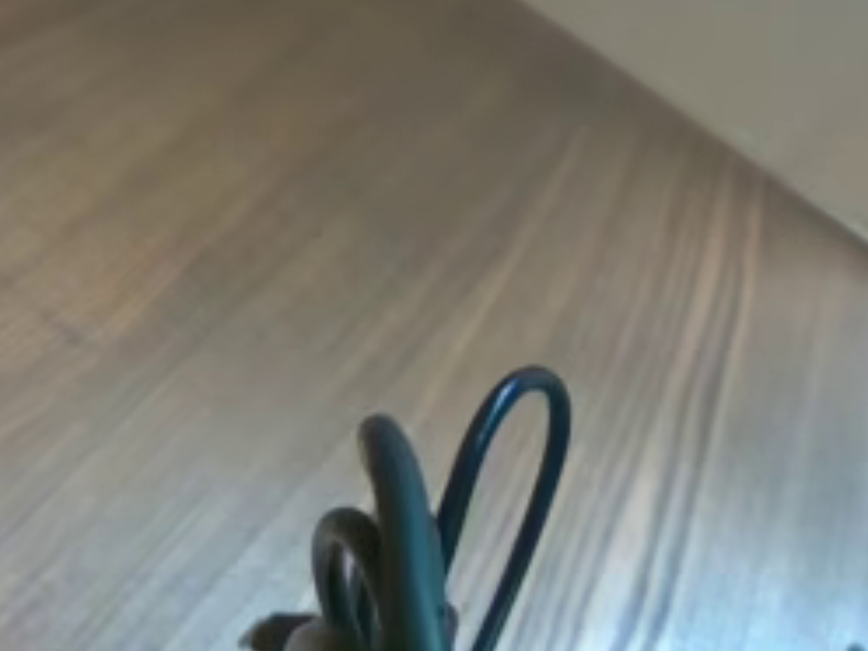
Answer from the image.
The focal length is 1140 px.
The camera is 0.36 metres above the tabletop.
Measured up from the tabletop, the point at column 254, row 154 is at 0.00 metres.
